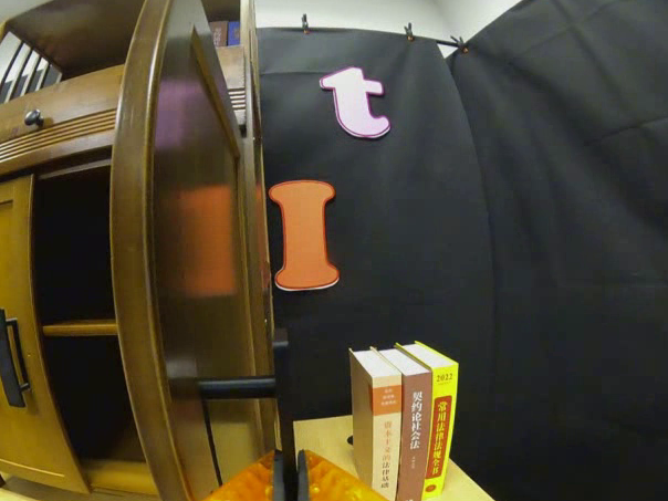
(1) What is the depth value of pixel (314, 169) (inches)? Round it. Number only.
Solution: 39
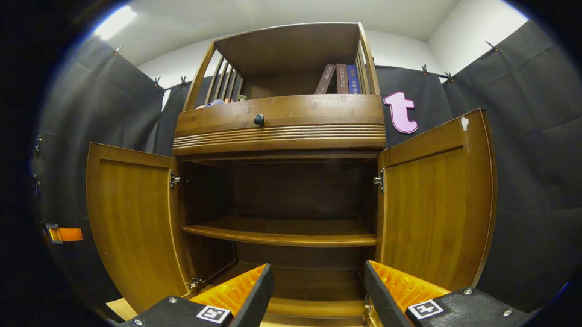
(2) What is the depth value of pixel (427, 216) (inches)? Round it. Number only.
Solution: 9
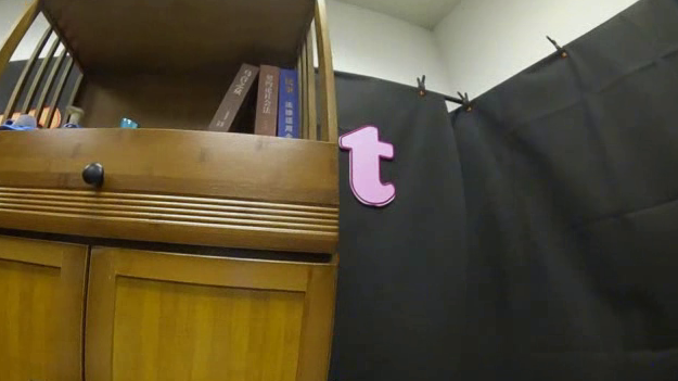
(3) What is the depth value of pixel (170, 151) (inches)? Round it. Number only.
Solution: 15
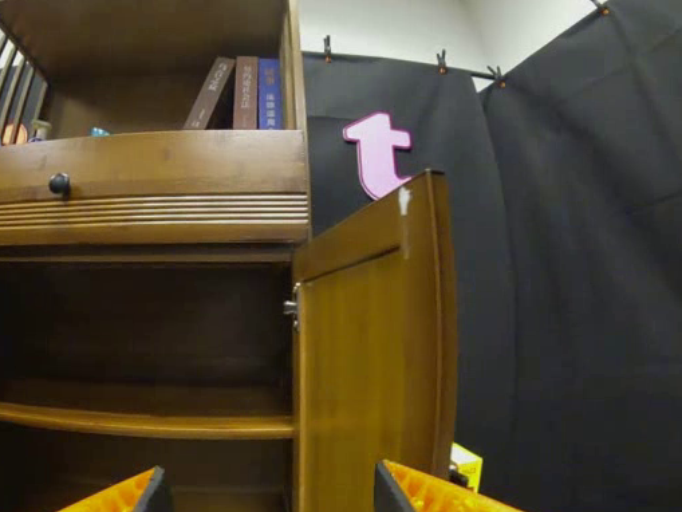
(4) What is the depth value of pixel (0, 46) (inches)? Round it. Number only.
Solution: 23
